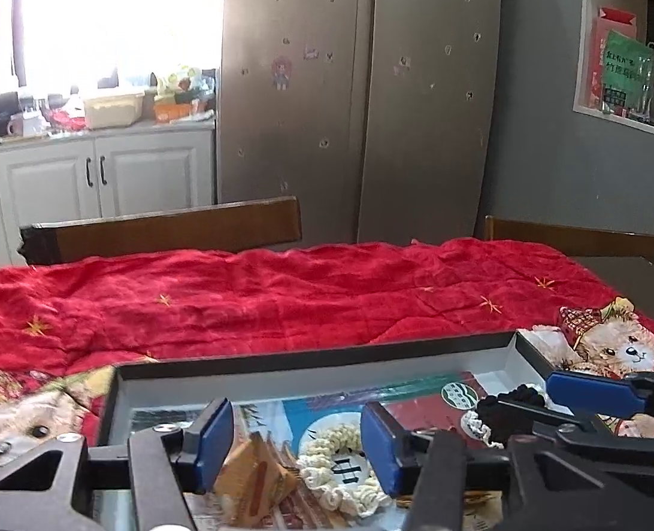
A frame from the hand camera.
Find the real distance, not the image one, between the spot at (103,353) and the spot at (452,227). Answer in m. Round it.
1.39 metres.
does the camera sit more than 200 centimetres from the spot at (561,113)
No.
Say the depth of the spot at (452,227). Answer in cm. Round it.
156 centimetres.
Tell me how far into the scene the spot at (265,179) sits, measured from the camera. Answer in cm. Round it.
134 centimetres.
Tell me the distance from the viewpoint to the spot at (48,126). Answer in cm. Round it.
149 centimetres.
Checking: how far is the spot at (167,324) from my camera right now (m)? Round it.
0.39 metres.
